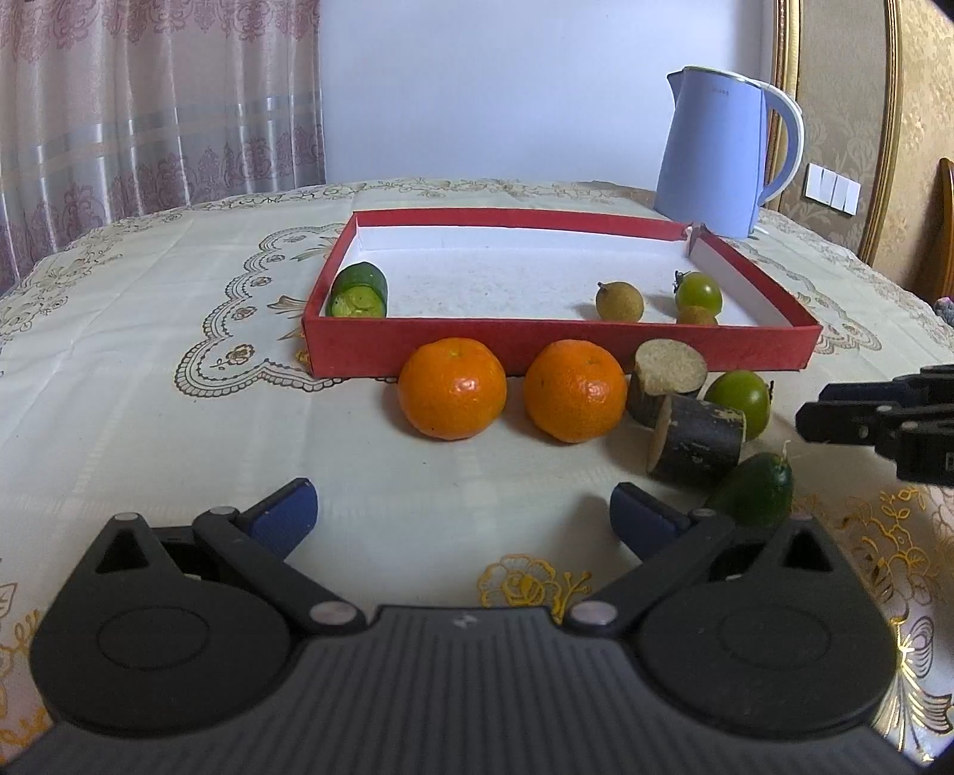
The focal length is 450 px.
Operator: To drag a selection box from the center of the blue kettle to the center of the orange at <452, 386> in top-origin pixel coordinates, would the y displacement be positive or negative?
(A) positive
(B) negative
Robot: (A) positive
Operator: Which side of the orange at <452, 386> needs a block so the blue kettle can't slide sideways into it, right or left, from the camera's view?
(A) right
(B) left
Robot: (A) right
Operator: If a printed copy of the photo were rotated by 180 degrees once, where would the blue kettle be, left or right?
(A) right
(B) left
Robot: (B) left
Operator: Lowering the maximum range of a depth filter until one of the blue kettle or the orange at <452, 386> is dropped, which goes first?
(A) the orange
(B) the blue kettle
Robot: (B) the blue kettle
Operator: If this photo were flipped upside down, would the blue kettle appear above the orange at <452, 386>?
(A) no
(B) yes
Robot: (A) no
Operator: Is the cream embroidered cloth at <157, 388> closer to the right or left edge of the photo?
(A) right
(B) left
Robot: (B) left
